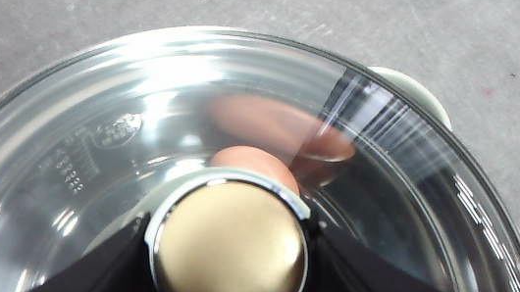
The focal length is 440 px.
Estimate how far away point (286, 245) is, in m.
0.110
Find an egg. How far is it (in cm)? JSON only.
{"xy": [248, 158], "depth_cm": 17.9}
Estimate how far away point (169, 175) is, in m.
0.208
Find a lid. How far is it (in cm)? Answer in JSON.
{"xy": [133, 114], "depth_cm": 19.9}
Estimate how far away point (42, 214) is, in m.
0.190
